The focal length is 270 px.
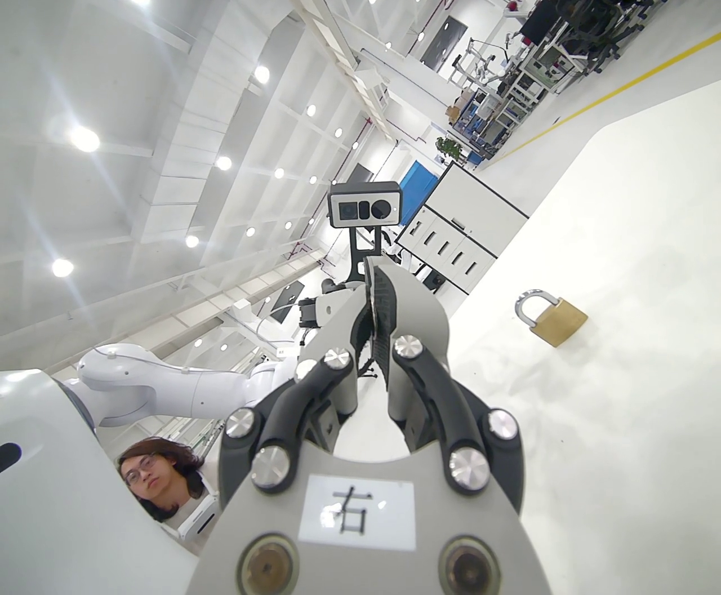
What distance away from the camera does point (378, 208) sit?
25.9 cm

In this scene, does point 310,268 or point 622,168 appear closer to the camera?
point 622,168

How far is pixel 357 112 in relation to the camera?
5701 millimetres

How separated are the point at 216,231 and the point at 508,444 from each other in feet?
15.968

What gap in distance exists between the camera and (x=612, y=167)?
346 mm

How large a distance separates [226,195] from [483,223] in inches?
142.08

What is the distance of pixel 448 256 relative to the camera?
202.1 centimetres

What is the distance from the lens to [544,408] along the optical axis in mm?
235

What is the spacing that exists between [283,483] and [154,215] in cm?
405.7

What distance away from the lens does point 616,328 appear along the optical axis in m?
0.215

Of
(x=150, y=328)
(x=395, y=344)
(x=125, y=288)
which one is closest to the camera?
(x=395, y=344)

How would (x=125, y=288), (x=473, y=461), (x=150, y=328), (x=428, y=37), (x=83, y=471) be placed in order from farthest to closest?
(x=428, y=37) → (x=150, y=328) → (x=125, y=288) → (x=83, y=471) → (x=473, y=461)

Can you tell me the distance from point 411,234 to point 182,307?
14.245ft

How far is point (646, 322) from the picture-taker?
193 mm

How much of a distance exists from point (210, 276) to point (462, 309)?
16.597ft

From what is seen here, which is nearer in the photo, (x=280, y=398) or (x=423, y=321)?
(x=280, y=398)

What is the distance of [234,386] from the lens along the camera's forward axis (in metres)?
0.473

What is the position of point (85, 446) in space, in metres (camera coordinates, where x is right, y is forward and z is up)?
(-0.359, 0.311, -0.213)

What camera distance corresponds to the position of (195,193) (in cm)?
343.5

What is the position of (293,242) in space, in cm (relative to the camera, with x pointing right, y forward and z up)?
(-158.0, 621.9, 93.1)

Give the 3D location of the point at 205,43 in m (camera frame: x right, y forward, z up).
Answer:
(-1.571, 2.509, 2.363)

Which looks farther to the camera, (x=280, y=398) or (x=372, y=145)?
(x=372, y=145)

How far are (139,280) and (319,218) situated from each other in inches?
140.86
